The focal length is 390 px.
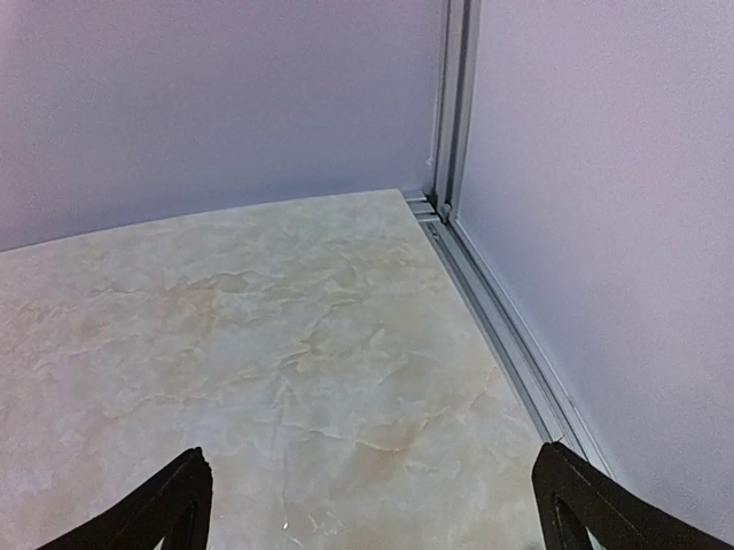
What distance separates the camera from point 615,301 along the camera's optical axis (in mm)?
221

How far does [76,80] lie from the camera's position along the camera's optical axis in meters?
0.297

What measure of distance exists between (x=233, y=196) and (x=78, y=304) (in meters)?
0.214

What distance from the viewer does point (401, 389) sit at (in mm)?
246

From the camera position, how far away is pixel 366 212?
0.411m

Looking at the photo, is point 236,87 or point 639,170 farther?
point 236,87

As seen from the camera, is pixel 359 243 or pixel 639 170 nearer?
pixel 639 170

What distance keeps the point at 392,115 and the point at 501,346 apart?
277 millimetres

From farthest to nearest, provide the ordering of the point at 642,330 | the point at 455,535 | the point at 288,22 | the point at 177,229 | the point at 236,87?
the point at 177,229, the point at 236,87, the point at 288,22, the point at 642,330, the point at 455,535

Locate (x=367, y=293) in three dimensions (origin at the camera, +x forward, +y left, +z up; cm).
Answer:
(31.5, 0.1, -1.7)

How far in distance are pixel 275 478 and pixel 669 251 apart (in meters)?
0.255

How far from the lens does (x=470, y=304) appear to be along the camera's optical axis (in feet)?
1.054

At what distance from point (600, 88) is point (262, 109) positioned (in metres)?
0.319

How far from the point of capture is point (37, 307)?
11.37 inches

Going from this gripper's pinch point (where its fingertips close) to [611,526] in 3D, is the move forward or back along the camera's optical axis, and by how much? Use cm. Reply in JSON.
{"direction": "back", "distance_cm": 3.8}

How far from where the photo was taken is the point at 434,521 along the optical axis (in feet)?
0.584

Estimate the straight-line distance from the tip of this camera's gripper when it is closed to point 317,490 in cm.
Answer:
12.3

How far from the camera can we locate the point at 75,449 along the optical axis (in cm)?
19.1

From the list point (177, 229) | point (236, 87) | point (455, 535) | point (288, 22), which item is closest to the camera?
point (455, 535)

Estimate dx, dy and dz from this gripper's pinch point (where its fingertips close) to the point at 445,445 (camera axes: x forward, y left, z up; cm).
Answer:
(12.2, -4.4, -5.0)

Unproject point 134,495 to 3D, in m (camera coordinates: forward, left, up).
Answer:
(0.065, 0.051, -0.049)

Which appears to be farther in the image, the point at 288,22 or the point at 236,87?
the point at 236,87

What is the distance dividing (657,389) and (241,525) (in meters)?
0.251

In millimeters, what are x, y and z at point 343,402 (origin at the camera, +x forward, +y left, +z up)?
(238, 16, -82)

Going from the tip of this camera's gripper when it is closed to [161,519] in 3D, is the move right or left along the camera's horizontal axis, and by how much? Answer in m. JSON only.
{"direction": "left", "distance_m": 0.047}

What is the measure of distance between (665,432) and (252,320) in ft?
0.972

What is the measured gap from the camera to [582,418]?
0.831 feet
